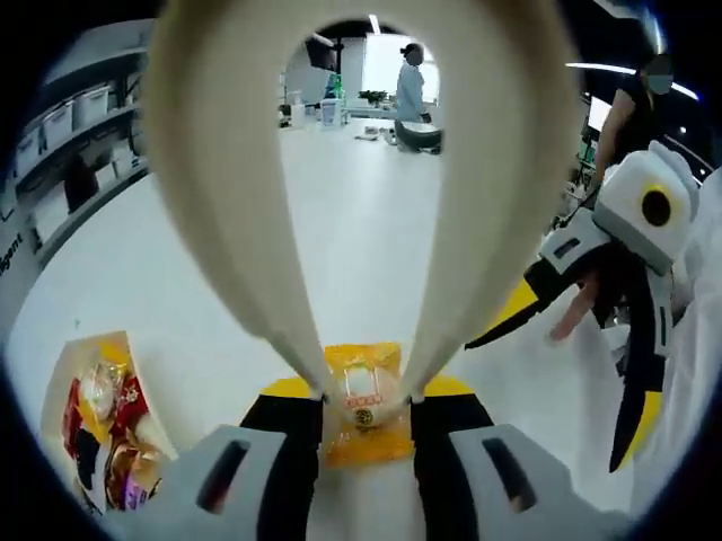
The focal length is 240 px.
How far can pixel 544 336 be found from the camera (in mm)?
156

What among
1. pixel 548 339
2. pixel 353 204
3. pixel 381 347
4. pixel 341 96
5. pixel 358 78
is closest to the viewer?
pixel 381 347

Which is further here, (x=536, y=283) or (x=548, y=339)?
(x=548, y=339)

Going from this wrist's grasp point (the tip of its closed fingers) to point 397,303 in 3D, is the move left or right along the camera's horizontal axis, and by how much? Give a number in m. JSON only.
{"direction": "right", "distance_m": 0.027}

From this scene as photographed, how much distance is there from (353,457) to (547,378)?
0.148 metres

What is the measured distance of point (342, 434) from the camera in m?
0.100

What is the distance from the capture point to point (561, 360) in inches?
5.38

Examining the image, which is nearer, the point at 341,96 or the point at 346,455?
the point at 346,455

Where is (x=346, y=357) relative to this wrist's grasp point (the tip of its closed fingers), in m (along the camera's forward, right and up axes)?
(0.001, -0.008, 0.002)

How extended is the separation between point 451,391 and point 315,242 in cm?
19.2

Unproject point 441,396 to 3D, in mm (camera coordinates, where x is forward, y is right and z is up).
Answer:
(81, 30, -49)

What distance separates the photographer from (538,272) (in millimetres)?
111

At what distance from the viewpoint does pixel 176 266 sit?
0.200 metres

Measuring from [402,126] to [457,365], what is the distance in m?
0.623

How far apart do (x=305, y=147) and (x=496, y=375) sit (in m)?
0.678

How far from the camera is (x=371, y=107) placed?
2.659m

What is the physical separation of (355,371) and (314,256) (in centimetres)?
13.1

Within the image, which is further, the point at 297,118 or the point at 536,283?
the point at 297,118

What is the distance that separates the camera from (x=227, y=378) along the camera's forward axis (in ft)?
0.406

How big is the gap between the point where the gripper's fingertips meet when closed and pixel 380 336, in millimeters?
37

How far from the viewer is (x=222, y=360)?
0.133 meters

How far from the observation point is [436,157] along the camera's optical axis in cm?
56.3

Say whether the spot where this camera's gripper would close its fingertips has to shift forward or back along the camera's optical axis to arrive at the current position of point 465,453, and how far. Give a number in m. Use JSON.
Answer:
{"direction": "back", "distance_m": 0.081}

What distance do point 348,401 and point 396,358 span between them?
37 millimetres

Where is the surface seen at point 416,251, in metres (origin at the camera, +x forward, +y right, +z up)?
(0.233, 0.050, 0.019)

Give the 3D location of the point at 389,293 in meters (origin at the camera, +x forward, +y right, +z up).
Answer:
(0.190, 0.019, -0.018)

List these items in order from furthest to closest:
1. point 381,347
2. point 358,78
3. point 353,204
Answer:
point 358,78 → point 353,204 → point 381,347
